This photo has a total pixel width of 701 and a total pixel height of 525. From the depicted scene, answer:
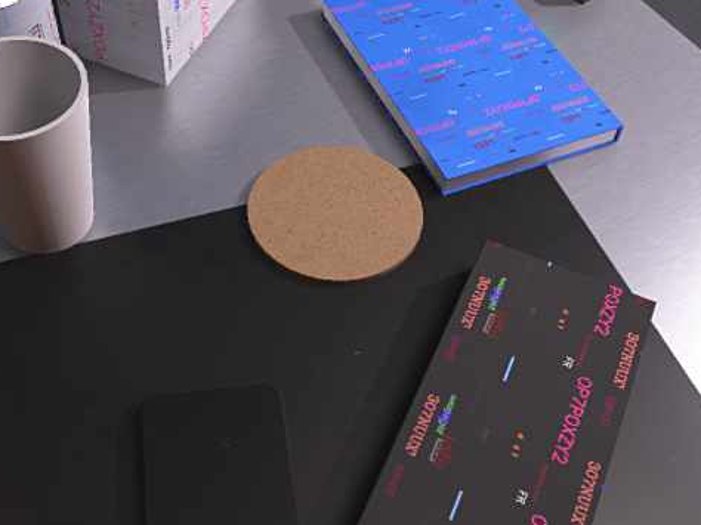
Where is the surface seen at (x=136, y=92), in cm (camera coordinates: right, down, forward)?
(-13.9, -11.1, 58.8)

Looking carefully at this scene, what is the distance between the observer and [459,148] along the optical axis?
0.557 m

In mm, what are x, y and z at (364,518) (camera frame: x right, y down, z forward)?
(6, 112, 398)

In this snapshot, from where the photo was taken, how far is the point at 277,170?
54.9cm

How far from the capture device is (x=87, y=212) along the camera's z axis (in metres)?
0.502

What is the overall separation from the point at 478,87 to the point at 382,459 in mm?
262

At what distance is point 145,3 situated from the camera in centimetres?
54.5

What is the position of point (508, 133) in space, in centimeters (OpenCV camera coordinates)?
(9.6, -7.8, 56.8)

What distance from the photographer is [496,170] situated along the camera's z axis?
560mm

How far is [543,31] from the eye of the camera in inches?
25.83

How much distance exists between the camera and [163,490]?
1.364 feet

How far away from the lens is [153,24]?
555 mm

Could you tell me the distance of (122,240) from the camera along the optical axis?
51.2 centimetres
